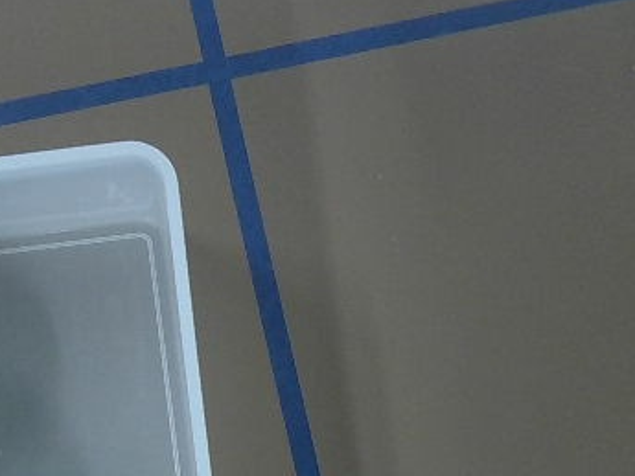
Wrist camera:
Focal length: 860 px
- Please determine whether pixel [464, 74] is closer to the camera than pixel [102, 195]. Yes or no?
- No.
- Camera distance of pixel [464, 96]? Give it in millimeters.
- 383 mm.
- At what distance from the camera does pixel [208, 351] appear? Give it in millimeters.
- 356 mm.
